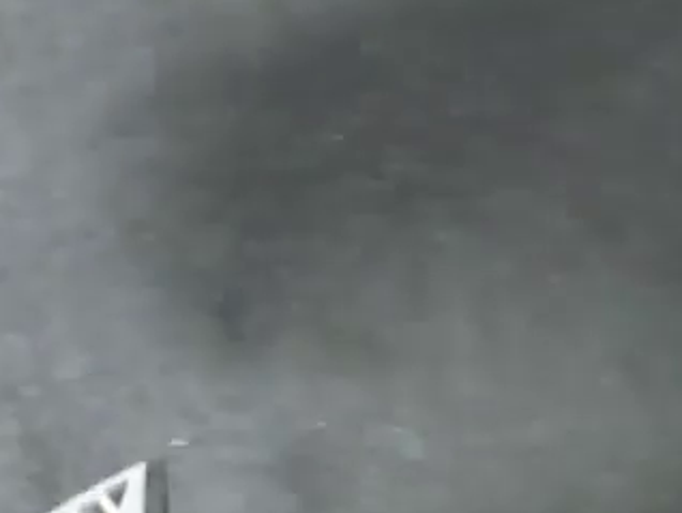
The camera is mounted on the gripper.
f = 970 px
From where the picture was taken, the spot at (245,110) is about 5.1 inches away.
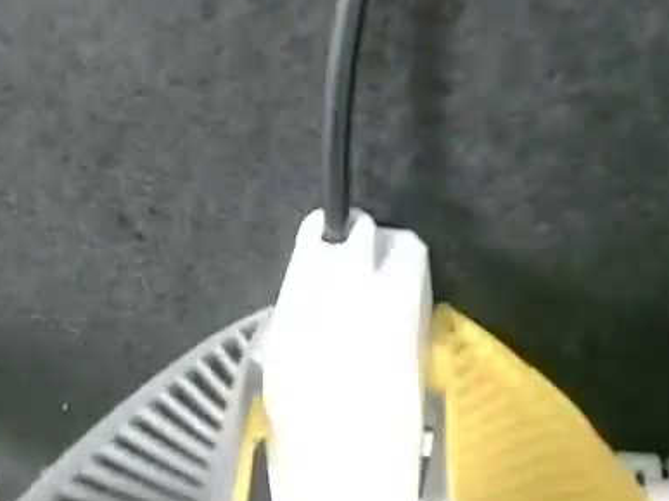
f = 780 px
From where the picture was taken, the white plug at (348,446) is about 4.3 inches away.
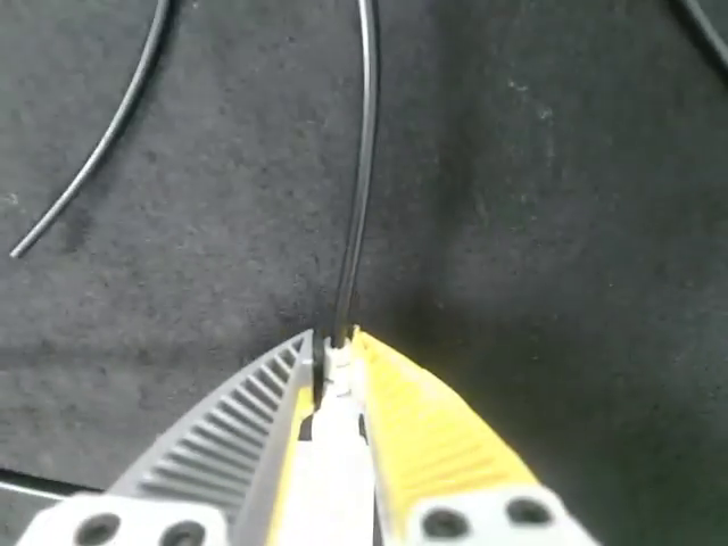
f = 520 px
From where the picture was taken, the spot at (302,81) is about 5.1 inches away.
